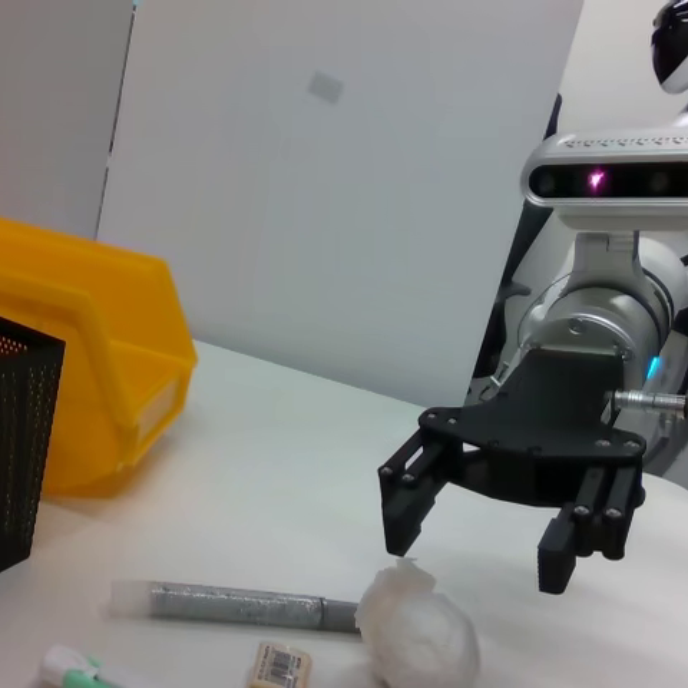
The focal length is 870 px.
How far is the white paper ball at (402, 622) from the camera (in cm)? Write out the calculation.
Physical size ≈ 4.9 cm
Edge pixels: (356, 622), (472, 622)
Size in the image = 472 − 356 = 116 px
Depth = focal length × physical size / size in the image = 870 × 4.9 / 116 = 36.8 cm
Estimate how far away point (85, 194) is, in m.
0.846
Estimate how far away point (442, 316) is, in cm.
84.2
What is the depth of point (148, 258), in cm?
56.7
